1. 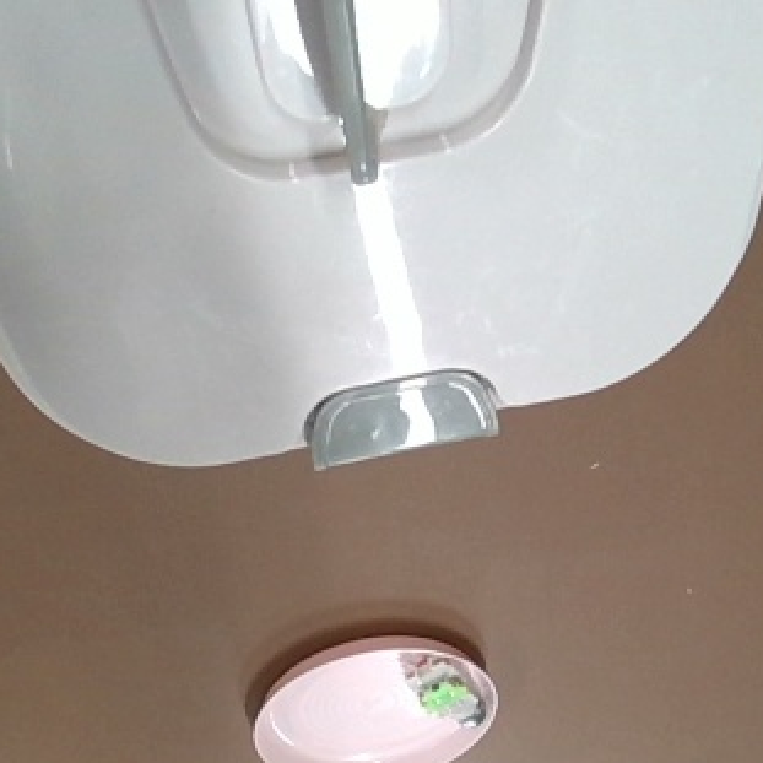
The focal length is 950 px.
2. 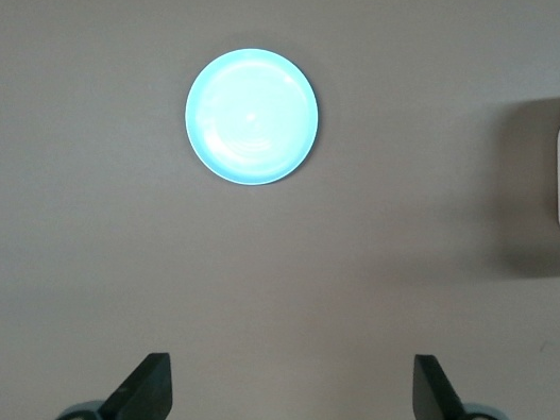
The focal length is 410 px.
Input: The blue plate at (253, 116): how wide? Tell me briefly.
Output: About 186 mm across.
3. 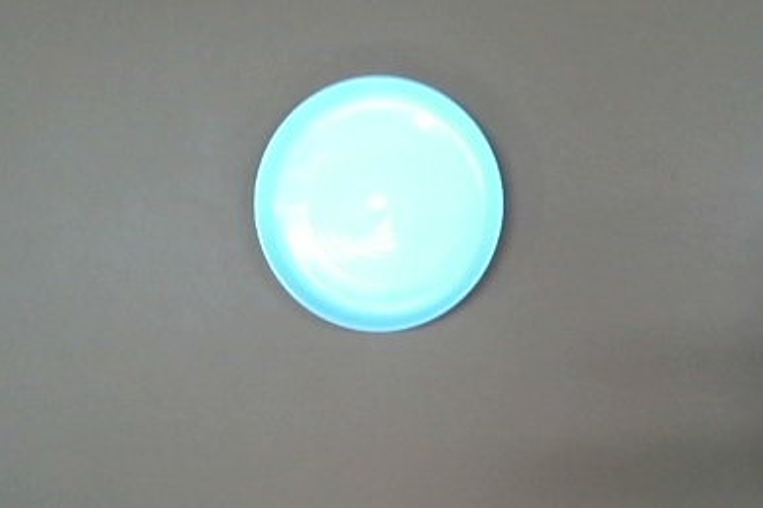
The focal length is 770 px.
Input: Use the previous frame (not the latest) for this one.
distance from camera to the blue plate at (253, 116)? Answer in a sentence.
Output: Its depth is about 585 mm.
